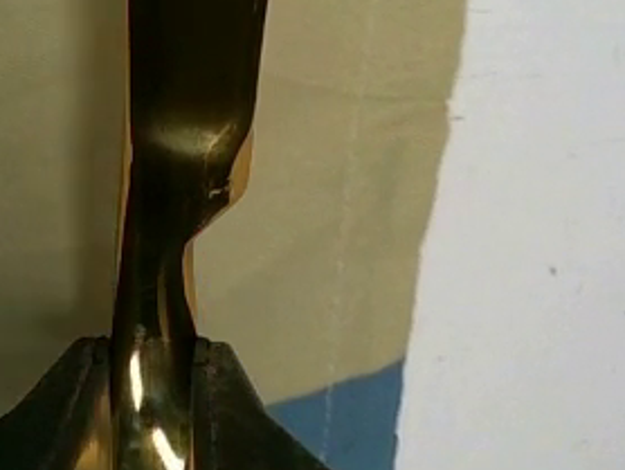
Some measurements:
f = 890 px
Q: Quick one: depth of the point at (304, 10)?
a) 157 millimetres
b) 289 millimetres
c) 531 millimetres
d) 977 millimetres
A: a) 157 millimetres
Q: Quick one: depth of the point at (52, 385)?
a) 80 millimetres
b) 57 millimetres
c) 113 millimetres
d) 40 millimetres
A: c) 113 millimetres
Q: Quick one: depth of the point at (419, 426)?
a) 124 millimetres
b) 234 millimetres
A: b) 234 millimetres
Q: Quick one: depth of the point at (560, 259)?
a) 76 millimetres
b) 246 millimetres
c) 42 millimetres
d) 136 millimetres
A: b) 246 millimetres
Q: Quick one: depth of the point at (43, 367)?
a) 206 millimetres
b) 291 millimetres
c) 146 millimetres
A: c) 146 millimetres
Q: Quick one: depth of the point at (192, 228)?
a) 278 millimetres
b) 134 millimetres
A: b) 134 millimetres
